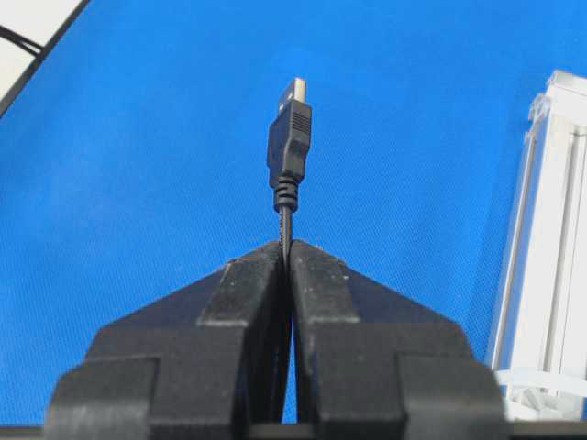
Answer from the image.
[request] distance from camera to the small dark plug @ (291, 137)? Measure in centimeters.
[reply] Approximately 15.0cm.
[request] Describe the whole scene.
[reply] Black gripper fingers reach in from the bottom, with a dark USB plug on a cable pointing up between them. The background is a flat blue surface, with a clear and white plastic object along the right side and a pale area with a black edge in the top left corner.
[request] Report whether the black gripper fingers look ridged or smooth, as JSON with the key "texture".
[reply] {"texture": "ridged"}
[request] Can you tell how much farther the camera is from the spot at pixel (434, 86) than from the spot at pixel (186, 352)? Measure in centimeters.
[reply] Approximately 23.5cm.
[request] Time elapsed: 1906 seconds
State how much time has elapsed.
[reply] 1906 seconds have elapsed.
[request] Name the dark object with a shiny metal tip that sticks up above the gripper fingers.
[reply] a USB plug
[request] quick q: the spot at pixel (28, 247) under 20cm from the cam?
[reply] No.
